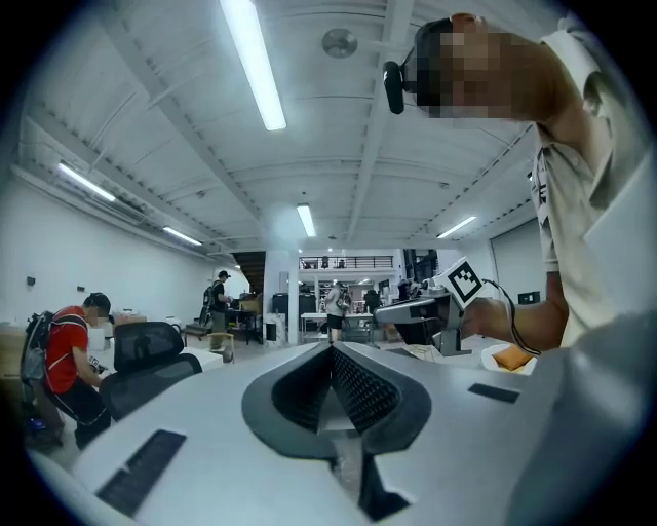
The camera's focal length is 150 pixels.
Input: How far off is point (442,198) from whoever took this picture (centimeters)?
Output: 241.5 centimeters, roughly.
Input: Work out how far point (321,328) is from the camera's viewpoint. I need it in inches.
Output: Somewhere near 160.1 inches.
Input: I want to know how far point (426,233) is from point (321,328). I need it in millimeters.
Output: approx 3777 millimeters
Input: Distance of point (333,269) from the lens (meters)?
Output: I'd estimate 4.967 meters.
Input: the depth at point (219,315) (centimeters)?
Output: Roughly 308.0 centimeters from the viewpoint.
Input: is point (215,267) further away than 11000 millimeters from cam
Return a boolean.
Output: False
